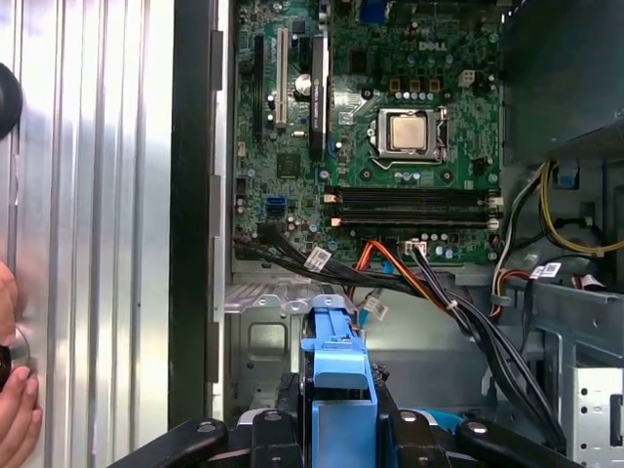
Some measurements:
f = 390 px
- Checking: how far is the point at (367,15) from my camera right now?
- 0.349 metres
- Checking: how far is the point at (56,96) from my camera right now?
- 0.365 metres
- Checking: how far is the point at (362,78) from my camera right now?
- 0.354 metres
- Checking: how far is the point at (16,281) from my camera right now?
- 0.364 metres
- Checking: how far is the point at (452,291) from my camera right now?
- 0.365 metres
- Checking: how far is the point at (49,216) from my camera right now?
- 0.364 metres
